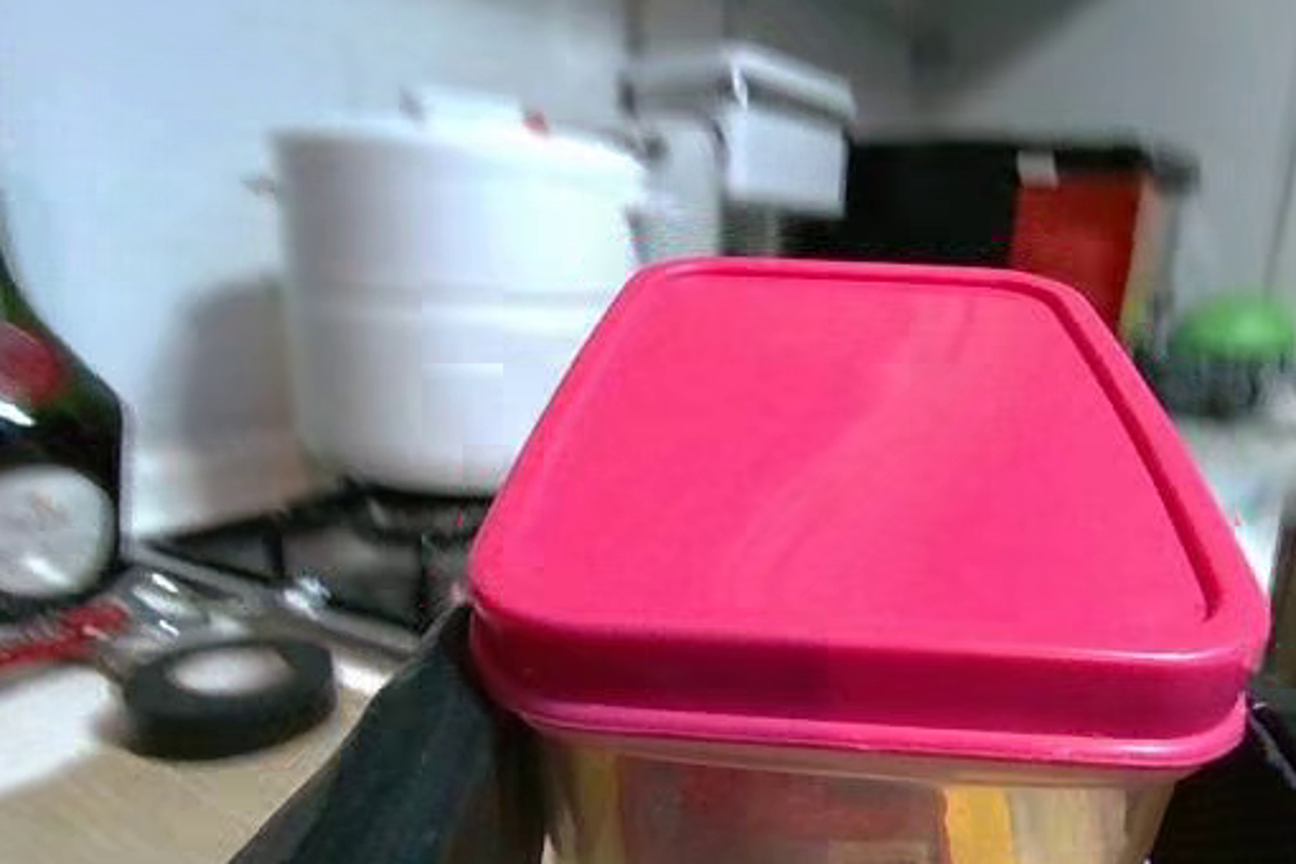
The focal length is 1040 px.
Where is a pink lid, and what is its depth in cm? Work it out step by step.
Pixel: (824, 504)
Edge pixels: (506, 486), (1229, 529)
Size in the image = √((1229 - 506)² + (529 - 486)²) = 724 px
True size ≈ 5.8 cm
Depth = focal length × true size / size in the image = 1040 × 5.8 / 724 = 8.3 cm
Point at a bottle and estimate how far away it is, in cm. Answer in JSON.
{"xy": [26, 425], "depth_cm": 41.9}
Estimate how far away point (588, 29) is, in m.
0.84
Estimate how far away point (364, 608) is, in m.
0.44
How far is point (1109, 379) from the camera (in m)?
0.11
